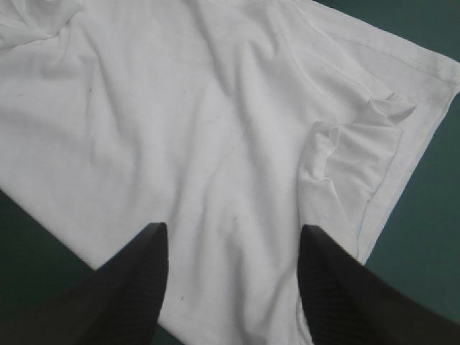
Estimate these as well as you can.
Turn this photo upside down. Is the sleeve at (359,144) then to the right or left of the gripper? left
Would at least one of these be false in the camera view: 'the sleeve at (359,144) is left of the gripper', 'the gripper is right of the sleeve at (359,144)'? yes
